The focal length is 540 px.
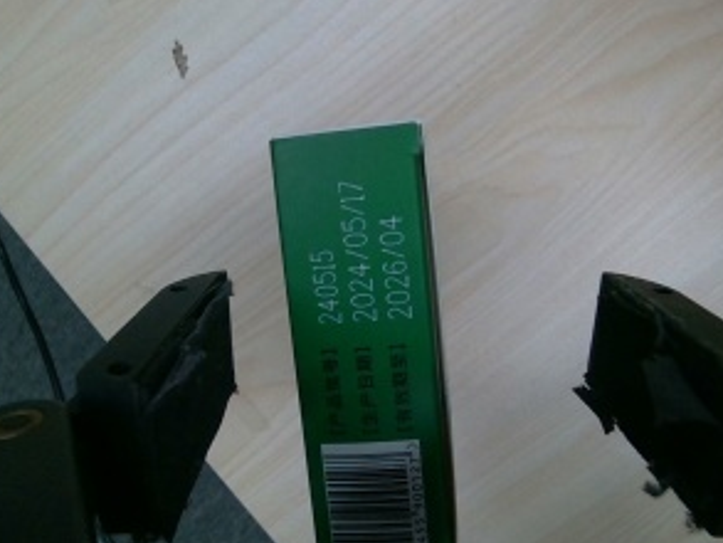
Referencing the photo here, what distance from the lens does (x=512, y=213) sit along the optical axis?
23.4 centimetres

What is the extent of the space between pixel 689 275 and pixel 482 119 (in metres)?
0.113

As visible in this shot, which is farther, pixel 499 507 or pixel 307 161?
pixel 499 507

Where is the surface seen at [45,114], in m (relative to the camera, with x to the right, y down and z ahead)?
(-0.145, -0.072, 0.247)

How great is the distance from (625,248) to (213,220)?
18.4cm

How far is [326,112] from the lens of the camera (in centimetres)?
23.6

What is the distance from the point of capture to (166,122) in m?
0.243

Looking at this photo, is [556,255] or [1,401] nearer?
[556,255]

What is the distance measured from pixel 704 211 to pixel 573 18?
0.100 meters

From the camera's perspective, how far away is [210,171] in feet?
0.799

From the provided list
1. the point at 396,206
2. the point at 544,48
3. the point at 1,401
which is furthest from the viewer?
the point at 1,401

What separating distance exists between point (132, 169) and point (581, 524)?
0.266 m

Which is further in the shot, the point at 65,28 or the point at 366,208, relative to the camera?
the point at 65,28

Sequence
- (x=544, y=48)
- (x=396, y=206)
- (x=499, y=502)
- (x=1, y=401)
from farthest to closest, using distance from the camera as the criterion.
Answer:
1. (x=1, y=401)
2. (x=499, y=502)
3. (x=544, y=48)
4. (x=396, y=206)

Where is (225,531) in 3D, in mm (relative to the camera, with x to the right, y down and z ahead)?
(-245, 471, 959)

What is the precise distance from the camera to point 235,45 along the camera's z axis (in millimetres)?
237

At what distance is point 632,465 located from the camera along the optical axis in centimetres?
24.2

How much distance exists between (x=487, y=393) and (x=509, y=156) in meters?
0.106

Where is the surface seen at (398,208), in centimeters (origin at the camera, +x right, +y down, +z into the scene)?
(0.7, -1.1, 9.7)

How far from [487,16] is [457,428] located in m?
0.182

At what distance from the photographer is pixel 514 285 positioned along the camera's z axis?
9.35 inches

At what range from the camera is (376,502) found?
10.4 centimetres

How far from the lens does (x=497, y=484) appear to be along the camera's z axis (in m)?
0.247
